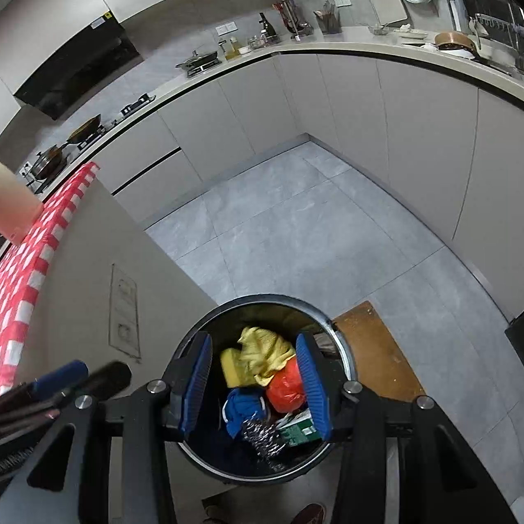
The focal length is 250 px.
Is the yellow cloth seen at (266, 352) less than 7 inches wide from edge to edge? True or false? True
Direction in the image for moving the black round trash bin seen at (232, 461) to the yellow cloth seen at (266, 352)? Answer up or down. Up
